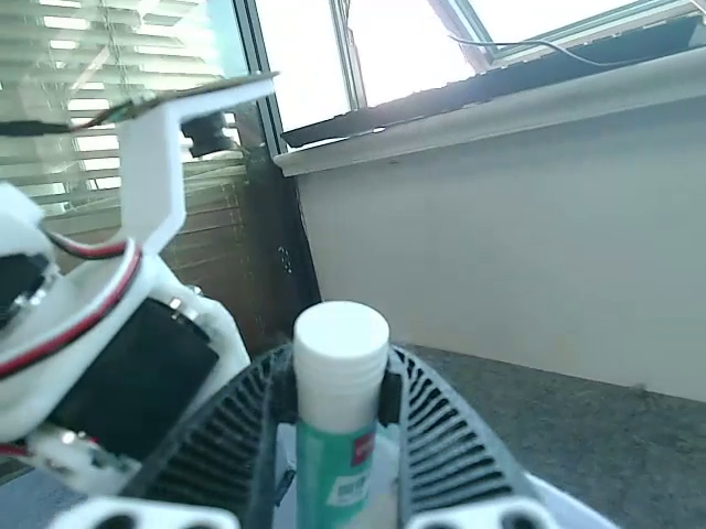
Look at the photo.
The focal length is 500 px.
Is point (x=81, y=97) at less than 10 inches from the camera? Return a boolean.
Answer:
false
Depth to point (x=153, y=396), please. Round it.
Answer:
4 inches
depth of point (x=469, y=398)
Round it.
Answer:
18 inches
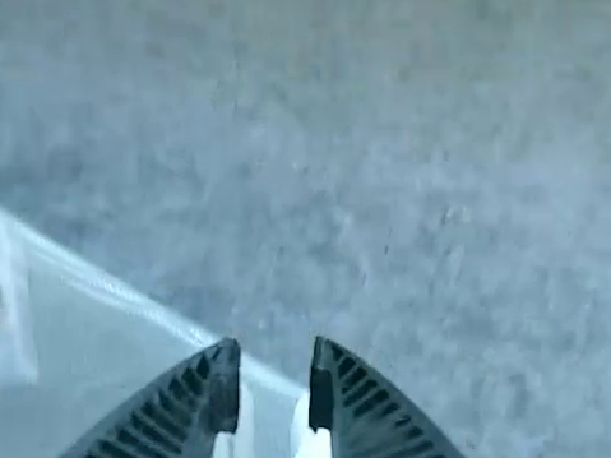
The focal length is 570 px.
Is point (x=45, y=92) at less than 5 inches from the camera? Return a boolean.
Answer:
false
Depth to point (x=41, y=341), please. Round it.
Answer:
8 inches
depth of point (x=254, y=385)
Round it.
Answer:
8 inches
